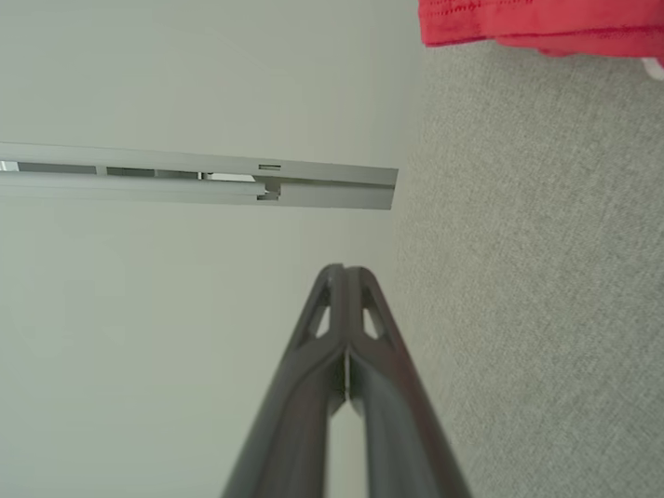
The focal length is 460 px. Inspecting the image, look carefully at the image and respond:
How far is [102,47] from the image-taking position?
52.5cm

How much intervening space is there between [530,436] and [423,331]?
129 millimetres

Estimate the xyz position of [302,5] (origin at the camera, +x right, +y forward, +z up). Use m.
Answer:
(-0.036, 0.538, 0.290)

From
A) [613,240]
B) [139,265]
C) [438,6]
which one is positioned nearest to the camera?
[613,240]

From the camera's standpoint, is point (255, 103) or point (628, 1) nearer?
point (628, 1)

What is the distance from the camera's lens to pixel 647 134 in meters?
0.15

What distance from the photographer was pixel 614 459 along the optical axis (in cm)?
16.1

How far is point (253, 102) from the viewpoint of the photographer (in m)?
0.58

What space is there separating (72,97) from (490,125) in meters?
0.52

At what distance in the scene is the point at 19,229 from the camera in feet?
1.99

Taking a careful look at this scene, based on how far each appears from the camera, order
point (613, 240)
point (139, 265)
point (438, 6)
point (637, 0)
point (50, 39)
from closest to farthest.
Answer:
point (637, 0), point (613, 240), point (438, 6), point (50, 39), point (139, 265)

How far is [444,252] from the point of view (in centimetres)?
30.1

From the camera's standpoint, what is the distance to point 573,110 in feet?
0.60

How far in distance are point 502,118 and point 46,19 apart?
0.53 m

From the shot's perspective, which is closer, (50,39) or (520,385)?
(520,385)

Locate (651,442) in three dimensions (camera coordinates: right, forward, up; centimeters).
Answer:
(10.3, 14.7, -6.3)

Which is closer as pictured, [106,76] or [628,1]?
[628,1]

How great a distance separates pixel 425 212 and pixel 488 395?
14.2cm

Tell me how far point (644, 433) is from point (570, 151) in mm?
107

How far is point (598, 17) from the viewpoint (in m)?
0.12

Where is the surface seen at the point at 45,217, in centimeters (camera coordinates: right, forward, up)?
(-38.5, 60.7, 4.2)

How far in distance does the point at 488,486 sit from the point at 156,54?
0.55 meters

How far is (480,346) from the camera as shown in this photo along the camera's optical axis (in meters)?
0.25
